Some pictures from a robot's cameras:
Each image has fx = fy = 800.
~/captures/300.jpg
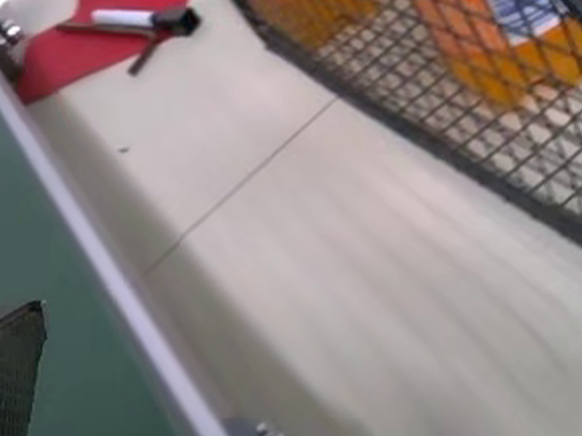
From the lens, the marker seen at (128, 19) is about 46.8 centimeters away.
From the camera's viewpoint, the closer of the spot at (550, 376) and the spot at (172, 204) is the spot at (550, 376).
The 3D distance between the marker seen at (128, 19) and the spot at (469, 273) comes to 29.2 centimeters.
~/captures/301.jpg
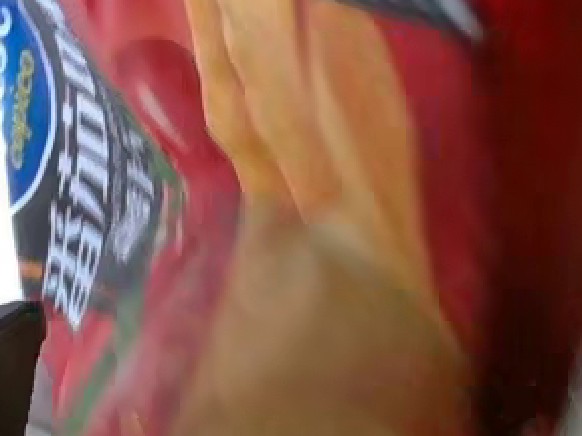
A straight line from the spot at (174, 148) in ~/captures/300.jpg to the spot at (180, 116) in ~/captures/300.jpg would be 2.1 centimeters long.
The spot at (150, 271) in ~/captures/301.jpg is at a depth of 12.5 centimeters.
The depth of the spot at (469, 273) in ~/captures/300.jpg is 25.9 centimeters.
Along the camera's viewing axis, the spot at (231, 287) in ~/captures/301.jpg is 9.1 centimeters out.
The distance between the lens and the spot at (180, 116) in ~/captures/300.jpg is 39.9 centimeters.
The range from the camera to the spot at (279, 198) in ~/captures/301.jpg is 8.5 centimeters.
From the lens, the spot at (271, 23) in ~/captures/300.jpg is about 36.7 centimeters away.
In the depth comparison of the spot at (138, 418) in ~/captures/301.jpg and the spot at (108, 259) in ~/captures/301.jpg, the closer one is the spot at (138, 418) in ~/captures/301.jpg.
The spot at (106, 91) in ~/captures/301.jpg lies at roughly 13.2 centimeters from the camera.
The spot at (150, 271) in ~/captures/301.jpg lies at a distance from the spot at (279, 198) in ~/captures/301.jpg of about 4.6 centimeters.
